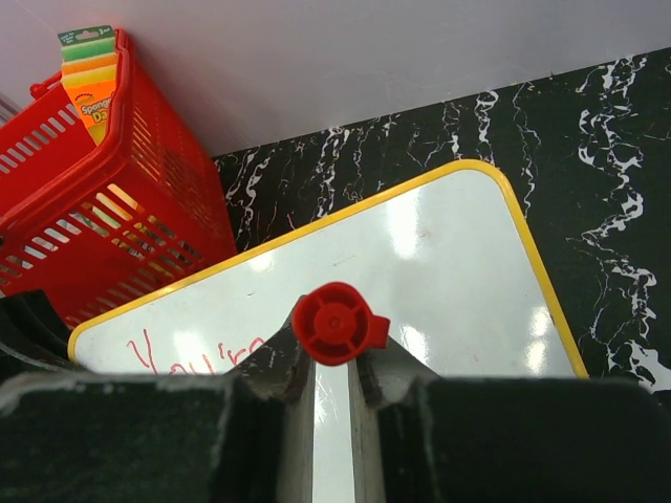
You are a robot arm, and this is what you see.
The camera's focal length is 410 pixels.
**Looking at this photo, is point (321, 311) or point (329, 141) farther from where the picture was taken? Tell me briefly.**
It would be point (329, 141).

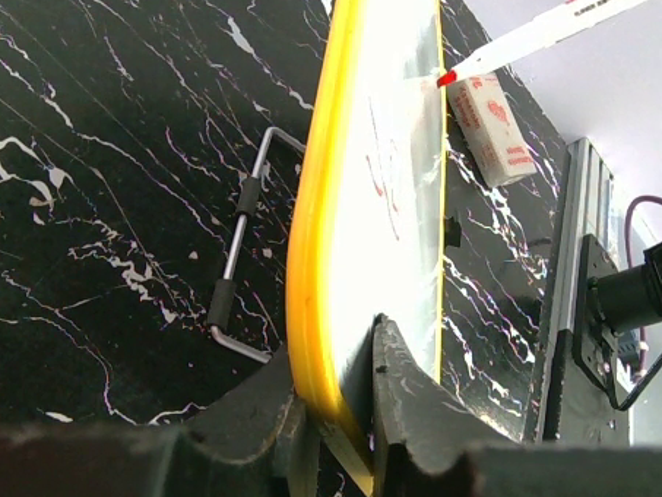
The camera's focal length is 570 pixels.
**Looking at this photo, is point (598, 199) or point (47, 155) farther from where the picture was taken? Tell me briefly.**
It would be point (598, 199).

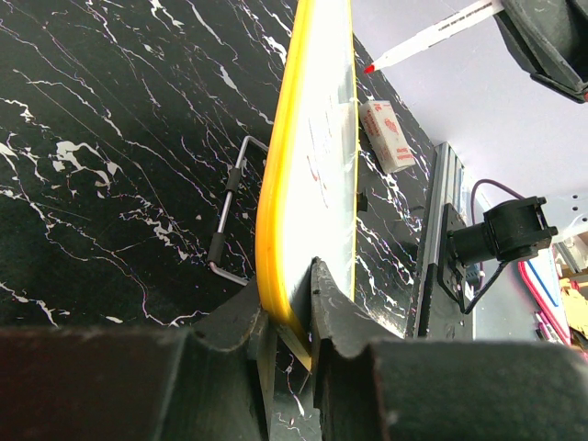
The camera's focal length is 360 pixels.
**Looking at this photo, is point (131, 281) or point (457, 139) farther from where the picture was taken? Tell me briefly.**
It would be point (457, 139).

